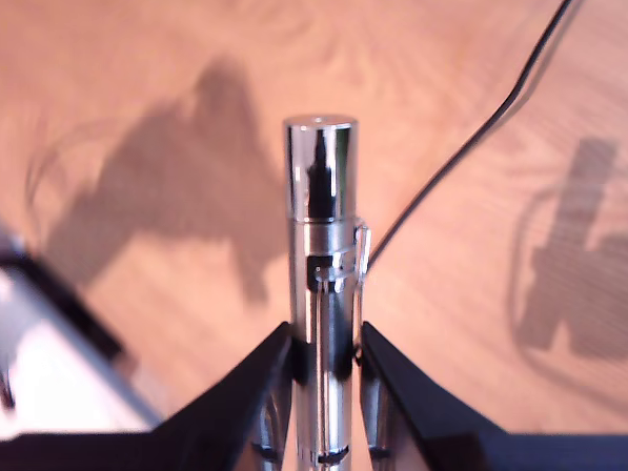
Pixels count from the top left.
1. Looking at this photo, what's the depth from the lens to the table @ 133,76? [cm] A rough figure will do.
40 centimeters
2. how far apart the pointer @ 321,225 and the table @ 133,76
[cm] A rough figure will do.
36 centimeters
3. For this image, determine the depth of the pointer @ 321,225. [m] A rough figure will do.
0.11 meters
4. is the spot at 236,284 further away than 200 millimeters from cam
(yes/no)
Yes
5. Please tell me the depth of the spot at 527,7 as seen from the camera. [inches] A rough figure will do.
11 inches
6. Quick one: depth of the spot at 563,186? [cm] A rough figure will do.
27 centimeters
